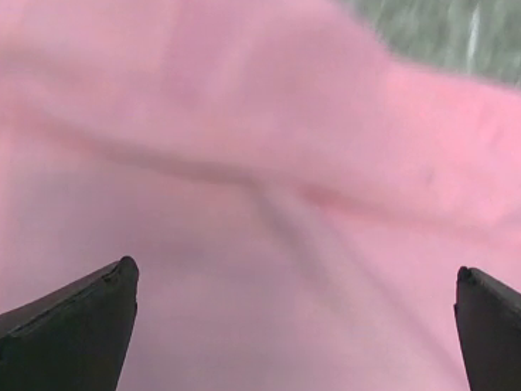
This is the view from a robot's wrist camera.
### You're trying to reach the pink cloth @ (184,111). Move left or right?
left

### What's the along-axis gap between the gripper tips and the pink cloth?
0.115 m

